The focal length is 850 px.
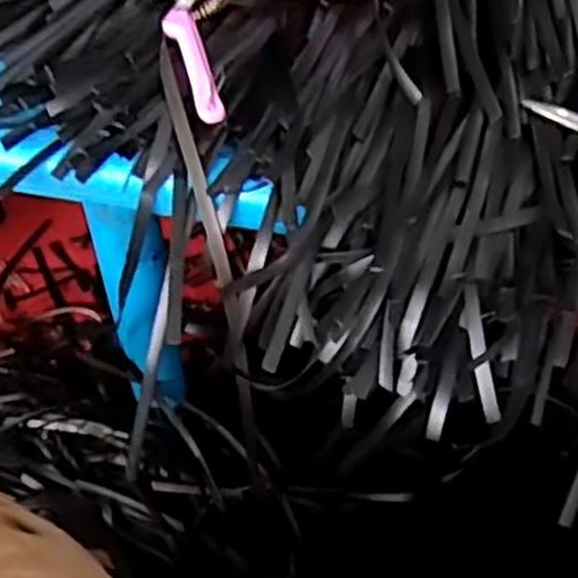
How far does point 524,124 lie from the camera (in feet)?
1.735

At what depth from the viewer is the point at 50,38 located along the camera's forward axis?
23.37 inches

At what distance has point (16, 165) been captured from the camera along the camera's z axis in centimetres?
55.3

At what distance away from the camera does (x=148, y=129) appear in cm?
54.4

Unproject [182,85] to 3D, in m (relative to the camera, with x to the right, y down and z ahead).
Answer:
(-0.068, -0.129, 0.553)

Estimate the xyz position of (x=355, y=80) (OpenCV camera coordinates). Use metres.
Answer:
(0.043, -0.135, 0.561)

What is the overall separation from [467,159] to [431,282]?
0.261 ft

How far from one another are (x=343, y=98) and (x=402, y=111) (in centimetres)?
4.1

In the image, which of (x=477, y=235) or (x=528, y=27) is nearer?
(x=477, y=235)

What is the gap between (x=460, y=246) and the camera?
49.0cm

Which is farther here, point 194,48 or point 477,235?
point 194,48

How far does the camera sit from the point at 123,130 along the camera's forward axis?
0.532 metres

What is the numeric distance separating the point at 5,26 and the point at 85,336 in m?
0.511

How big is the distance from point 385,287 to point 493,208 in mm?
78

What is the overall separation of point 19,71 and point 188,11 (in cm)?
12.0

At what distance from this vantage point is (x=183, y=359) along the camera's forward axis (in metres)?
0.896

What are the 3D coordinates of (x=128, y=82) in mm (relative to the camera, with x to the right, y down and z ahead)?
(-104, -133, 561)

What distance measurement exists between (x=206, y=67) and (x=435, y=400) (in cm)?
25.4

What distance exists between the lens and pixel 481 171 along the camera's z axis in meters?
0.507

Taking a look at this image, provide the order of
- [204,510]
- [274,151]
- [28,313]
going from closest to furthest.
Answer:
[274,151]
[204,510]
[28,313]

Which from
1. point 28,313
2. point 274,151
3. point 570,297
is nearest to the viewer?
point 570,297

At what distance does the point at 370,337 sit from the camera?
0.494 meters

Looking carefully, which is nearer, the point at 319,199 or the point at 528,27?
the point at 319,199
